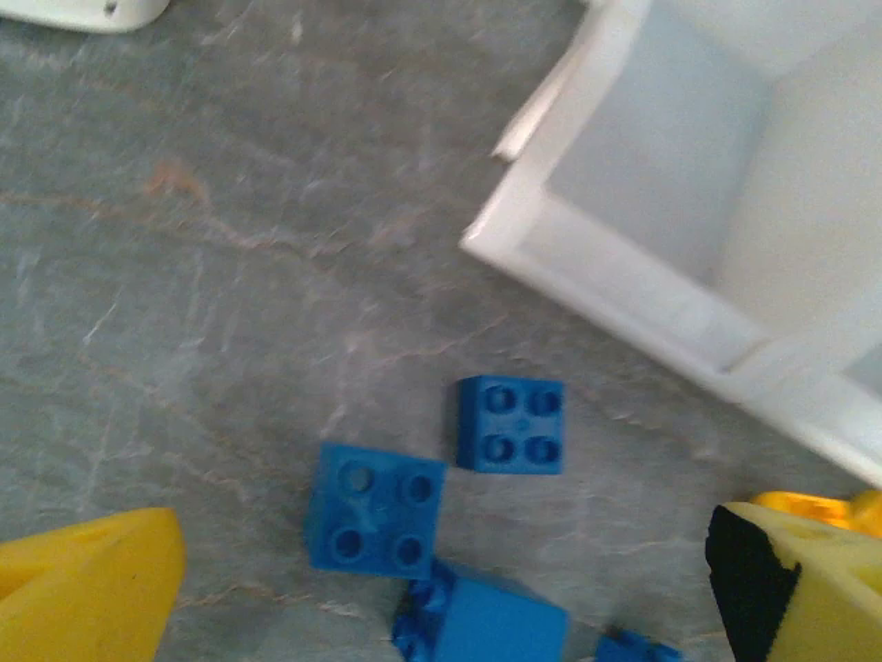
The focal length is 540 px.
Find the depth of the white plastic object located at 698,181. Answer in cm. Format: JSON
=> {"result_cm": 24.2}
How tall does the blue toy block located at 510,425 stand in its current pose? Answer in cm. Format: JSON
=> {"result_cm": 2.3}
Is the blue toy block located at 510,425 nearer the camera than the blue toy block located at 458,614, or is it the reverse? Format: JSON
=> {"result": "blue toy block located at 458,614"}
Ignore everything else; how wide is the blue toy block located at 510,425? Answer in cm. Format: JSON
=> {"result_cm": 3.6}
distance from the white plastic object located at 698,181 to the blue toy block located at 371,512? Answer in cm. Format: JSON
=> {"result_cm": 20.3}
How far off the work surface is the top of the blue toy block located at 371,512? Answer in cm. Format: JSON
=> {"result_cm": 4.3}
